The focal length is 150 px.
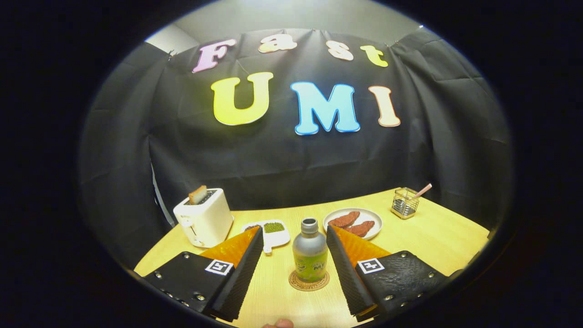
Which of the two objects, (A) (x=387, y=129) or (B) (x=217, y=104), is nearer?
(B) (x=217, y=104)

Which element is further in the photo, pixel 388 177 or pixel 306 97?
pixel 388 177

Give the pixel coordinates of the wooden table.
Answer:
(437,241)

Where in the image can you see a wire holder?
(404, 202)

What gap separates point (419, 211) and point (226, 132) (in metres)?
0.906

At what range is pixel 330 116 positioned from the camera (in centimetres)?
68.0

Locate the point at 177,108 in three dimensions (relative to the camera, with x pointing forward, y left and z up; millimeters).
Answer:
(527, 620, 368)

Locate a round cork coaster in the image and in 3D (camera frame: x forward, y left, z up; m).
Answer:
[309,281], at (0.215, -0.025, -0.253)

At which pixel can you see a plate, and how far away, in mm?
(352, 223), 435 mm

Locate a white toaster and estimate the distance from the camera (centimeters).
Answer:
[205, 217], 31.6 centimeters

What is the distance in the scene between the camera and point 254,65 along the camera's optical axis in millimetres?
567

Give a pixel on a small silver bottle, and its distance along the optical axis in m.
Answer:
[310,253], 0.181 m

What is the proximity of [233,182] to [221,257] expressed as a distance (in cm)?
62.1

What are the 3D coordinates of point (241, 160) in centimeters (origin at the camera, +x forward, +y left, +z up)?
(63.8, 24.8, 4.9)

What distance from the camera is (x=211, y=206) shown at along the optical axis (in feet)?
1.169

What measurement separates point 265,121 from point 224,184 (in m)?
0.381

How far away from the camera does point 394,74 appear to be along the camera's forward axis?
0.686m

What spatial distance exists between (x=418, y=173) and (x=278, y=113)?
1.048m

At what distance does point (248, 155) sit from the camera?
2.097ft

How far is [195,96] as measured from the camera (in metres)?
0.537

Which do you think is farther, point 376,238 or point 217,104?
point 217,104

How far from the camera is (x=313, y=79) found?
63.0 centimetres

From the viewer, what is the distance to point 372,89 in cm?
68.1
